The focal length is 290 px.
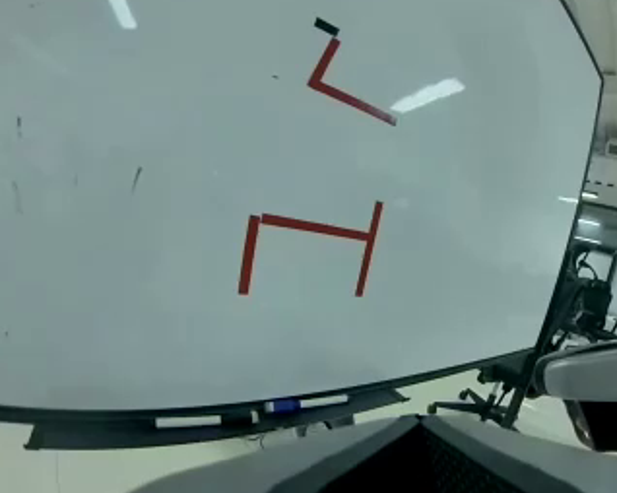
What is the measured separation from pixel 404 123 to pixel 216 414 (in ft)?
1.342

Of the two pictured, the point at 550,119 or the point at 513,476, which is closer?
the point at 513,476

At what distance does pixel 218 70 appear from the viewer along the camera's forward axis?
0.264 m

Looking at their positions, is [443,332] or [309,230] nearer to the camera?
[309,230]

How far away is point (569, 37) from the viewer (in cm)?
43.4

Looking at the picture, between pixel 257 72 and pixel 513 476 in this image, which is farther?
pixel 257 72

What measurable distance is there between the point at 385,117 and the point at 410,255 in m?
0.185

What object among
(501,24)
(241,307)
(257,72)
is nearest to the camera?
(257,72)

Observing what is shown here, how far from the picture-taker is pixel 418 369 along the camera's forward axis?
0.445 meters

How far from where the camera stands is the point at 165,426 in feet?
0.950

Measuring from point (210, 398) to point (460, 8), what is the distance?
607mm

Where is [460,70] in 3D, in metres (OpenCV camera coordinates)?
(0.198, -0.264, 0.353)

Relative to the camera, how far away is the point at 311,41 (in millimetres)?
284

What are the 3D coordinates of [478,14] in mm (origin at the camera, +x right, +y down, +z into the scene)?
(224, -372, 340)

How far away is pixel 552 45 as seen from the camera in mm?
415

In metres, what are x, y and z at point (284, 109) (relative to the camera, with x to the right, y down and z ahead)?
(-0.029, -0.135, 0.293)

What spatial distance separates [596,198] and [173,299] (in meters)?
4.622

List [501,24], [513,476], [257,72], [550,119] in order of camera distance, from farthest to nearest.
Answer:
1. [550,119]
2. [501,24]
3. [257,72]
4. [513,476]

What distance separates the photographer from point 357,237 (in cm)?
35.3

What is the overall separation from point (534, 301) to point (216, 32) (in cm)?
80.4

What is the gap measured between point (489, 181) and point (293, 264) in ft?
1.149

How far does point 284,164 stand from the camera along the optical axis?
30.5cm

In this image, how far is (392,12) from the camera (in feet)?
0.989
